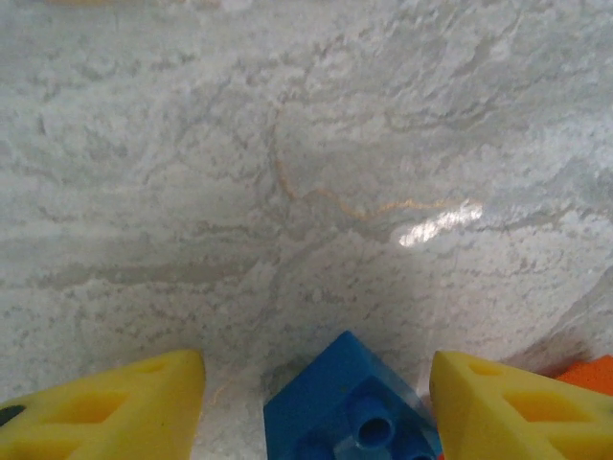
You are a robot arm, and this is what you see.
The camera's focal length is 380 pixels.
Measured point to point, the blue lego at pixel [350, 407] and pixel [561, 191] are 7.9 cm apart.
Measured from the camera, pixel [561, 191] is 10.0 cm away.
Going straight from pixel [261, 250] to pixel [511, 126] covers 6.9 cm.
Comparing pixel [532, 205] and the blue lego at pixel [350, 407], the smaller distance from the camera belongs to the blue lego at pixel [350, 407].
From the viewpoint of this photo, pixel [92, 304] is 8.5 cm away.
